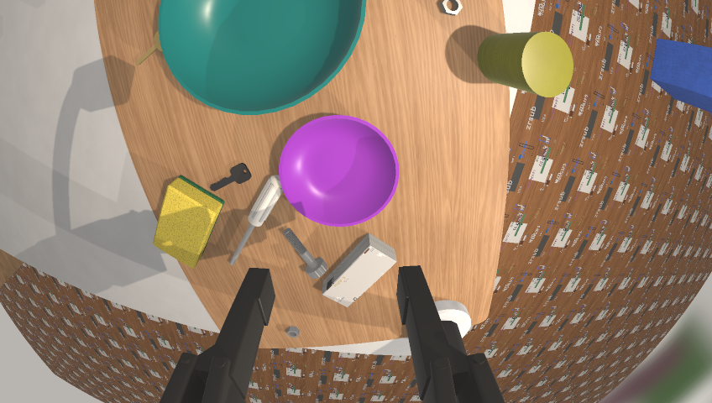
more distant of the sponge at pixel [186, 221] / the bolt at pixel [313, 264] = the bolt
more distant of the cylinder at pixel [527, 62] / the key at pixel [234, 176] = the key
more distant of point [628, 213] / the box at pixel [358, 270] = point [628, 213]
more distant of point [534, 216] / the bowl at pixel [338, 170] = point [534, 216]
more distant of point [545, 79] / the screwdriver at pixel [261, 210] = the screwdriver at pixel [261, 210]
more distant of point [583, 112] / point [374, 274] = point [583, 112]
d(the screwdriver at pixel [261, 210], point [201, 96]) = 12.5 cm
depth of point [201, 96] = 20.4 cm
